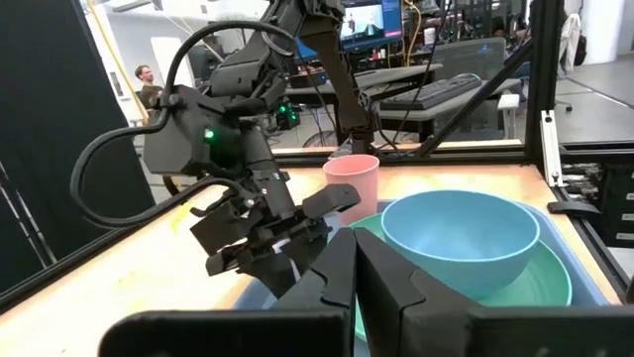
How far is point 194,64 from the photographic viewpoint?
4.72m

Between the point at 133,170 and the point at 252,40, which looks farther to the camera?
the point at 133,170

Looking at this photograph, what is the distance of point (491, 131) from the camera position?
214.7cm

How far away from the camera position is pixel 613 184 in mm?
589

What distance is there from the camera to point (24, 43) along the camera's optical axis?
197.5cm

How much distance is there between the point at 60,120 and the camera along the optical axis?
7.012 ft

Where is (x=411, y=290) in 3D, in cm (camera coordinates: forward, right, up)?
(6.4, 1.8, -2.2)

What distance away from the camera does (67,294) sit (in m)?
0.45

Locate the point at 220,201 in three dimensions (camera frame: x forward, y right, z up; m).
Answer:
(0.268, -0.083, -0.017)

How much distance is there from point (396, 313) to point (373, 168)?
0.39 meters

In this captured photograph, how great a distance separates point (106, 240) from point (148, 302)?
0.23 meters

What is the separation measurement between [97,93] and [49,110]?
1.264ft

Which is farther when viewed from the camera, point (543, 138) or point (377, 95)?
point (377, 95)

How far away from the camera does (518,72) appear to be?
1.959 ft

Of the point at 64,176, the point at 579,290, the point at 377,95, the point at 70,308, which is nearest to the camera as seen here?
the point at 579,290

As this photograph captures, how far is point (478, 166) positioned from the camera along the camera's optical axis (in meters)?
0.66

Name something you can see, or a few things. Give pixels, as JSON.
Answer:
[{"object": "person", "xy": [147, 84]}]

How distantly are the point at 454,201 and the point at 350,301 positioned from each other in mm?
343
